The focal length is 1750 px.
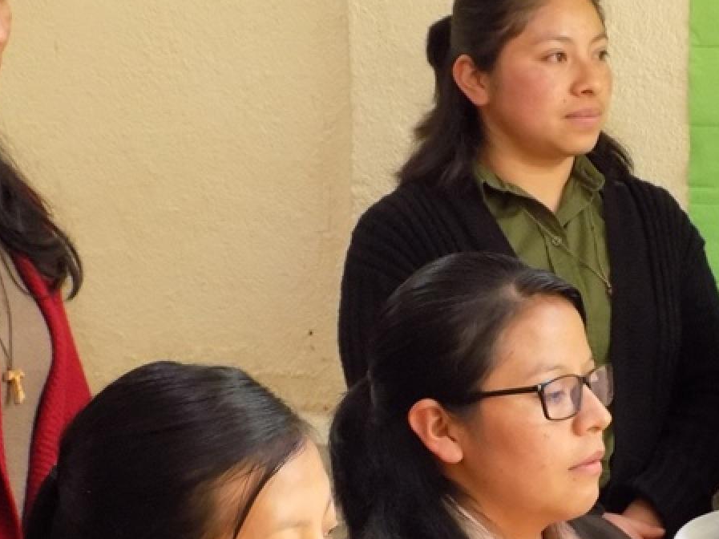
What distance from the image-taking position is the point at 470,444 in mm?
2196

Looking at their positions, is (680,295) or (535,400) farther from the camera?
(680,295)

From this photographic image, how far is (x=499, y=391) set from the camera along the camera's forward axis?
2178mm

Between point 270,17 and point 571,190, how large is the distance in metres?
0.91

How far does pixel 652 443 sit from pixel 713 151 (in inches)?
26.4

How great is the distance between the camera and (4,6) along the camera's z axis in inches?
81.1

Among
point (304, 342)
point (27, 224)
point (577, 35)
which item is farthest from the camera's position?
point (304, 342)

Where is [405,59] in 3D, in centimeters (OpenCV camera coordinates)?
(9, -41, 340)

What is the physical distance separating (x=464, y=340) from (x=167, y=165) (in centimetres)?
166

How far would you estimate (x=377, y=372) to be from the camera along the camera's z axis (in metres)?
2.27

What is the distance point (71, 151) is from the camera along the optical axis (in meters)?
3.82

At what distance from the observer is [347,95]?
3.53 m

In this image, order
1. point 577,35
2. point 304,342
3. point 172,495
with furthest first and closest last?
1. point 304,342
2. point 577,35
3. point 172,495

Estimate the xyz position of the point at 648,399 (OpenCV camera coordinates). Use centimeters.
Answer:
(48, 21, 287)

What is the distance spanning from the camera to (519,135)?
9.52 feet

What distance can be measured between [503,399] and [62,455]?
71cm

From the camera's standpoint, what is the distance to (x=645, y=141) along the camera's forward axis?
10.9ft

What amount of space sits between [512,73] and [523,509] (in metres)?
0.93

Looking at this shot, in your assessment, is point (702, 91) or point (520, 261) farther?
point (702, 91)

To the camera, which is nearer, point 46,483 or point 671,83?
point 46,483

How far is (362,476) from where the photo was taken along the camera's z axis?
7.37ft

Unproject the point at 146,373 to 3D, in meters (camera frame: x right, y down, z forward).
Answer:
(-0.20, 0.10, 1.63)

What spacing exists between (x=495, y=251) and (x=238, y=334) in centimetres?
104
